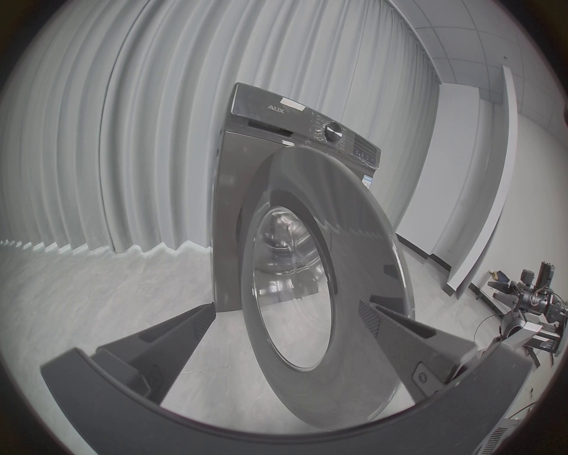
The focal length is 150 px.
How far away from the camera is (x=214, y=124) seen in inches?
25.78

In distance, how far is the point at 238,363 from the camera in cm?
45.0

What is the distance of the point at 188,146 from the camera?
683 millimetres

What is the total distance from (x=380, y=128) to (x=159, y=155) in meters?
1.728

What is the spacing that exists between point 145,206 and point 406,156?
8.399 feet

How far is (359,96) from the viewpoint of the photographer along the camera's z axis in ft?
2.922

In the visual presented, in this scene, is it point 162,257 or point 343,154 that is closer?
point 343,154

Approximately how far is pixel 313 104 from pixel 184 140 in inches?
31.25

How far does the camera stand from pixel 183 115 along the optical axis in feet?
1.922

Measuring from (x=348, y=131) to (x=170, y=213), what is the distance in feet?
3.172

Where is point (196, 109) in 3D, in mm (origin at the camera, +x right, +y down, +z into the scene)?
(-444, -601, 601)

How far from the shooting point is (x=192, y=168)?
2.423ft

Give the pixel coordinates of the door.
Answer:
(331, 283)

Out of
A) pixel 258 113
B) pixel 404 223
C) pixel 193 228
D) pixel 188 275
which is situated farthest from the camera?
pixel 404 223

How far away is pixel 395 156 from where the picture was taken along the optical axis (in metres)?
1.381

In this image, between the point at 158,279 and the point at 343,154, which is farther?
the point at 158,279

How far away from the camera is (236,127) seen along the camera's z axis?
31.5cm

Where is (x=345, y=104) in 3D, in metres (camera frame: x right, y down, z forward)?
(0.445, -0.877, 0.872)
